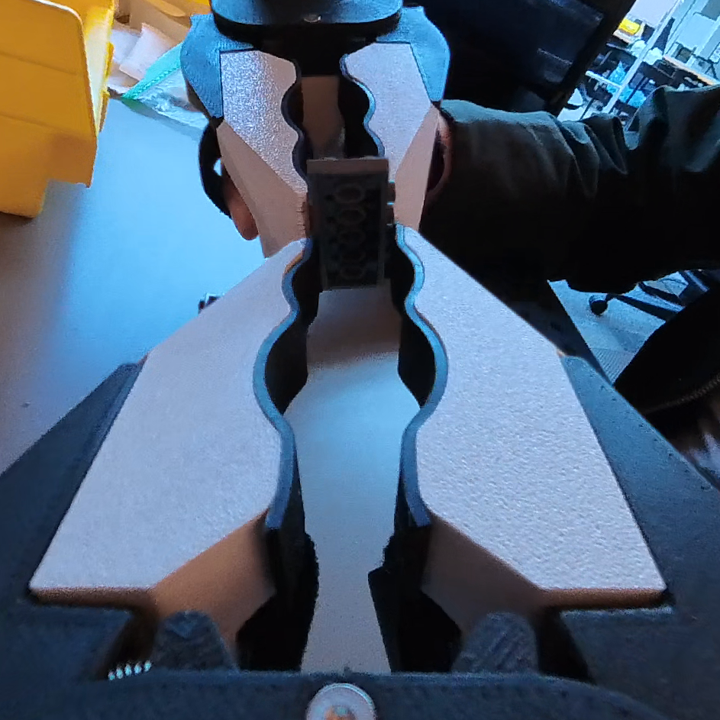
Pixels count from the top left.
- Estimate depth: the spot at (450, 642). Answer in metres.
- I'd say 0.211 metres.
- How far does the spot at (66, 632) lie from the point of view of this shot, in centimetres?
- 6.4 centimetres or so.
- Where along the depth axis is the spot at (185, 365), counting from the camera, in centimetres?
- Depth: 9.5 centimetres.
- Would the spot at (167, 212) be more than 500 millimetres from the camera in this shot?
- No.
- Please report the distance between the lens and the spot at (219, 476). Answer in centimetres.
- Close to 7.8 centimetres.
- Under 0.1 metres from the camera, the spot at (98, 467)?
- Yes.
